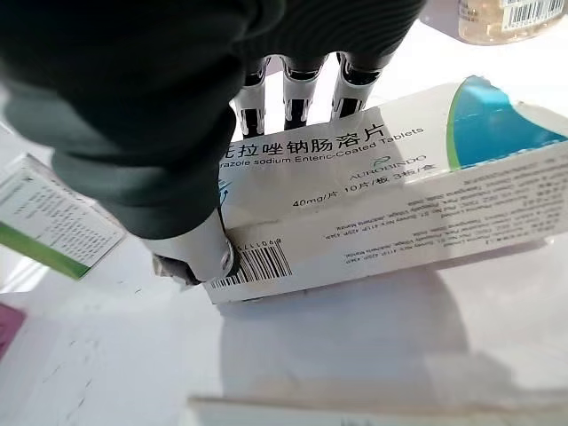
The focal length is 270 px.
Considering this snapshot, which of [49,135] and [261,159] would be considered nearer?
[49,135]

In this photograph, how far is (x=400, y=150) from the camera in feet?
0.277

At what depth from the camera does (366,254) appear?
8.5cm

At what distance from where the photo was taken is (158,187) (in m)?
0.049

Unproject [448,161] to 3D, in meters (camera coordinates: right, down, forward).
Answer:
(0.046, -0.014, 0.075)

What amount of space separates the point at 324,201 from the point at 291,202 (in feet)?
0.034

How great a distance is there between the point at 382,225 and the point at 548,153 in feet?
0.151

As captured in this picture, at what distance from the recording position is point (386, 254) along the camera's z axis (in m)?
0.084

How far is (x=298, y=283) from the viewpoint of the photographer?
0.307 ft

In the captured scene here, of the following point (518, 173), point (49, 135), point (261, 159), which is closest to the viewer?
point (49, 135)

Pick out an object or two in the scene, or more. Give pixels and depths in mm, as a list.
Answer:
- box (399,185): 76 mm

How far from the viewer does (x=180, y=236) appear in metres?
0.062

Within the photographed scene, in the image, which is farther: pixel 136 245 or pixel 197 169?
pixel 136 245

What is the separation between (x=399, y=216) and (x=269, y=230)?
0.125ft

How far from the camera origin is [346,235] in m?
0.083

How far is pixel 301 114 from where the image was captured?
0.113 m

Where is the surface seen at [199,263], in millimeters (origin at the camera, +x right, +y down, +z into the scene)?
(-22, 13, 73)

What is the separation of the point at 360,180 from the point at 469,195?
0.029 m
